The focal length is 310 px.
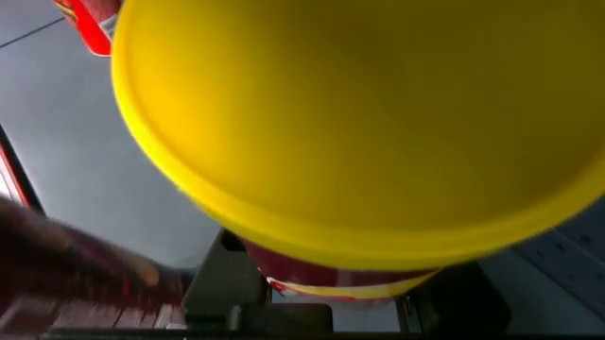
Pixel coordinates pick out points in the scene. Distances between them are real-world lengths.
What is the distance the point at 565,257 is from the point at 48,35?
63.6 cm

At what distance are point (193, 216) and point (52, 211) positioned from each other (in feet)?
0.445

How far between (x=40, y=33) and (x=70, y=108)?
17.2 cm

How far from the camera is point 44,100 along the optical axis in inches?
14.64

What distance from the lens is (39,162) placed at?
325mm

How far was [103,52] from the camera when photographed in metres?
0.380

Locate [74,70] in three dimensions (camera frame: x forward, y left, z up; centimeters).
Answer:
(39.9, 28.8, 12.5)

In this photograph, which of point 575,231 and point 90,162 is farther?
point 90,162

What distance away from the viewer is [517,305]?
0.243 meters

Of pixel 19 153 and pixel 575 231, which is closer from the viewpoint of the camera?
pixel 575 231

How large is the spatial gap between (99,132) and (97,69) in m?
0.109

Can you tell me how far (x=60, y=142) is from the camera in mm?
339

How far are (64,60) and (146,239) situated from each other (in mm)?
296

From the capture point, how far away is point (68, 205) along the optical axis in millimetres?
299

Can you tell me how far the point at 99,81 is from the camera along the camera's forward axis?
0.387m

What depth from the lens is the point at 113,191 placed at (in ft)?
1.002

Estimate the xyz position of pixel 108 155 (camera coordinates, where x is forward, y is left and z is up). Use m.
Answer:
(0.328, 0.202, 0.014)

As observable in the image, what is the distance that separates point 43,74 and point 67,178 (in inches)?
7.02

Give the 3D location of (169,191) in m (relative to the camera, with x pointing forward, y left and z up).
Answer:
(0.302, 0.127, -0.022)

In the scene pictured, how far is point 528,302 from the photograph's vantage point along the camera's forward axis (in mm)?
243
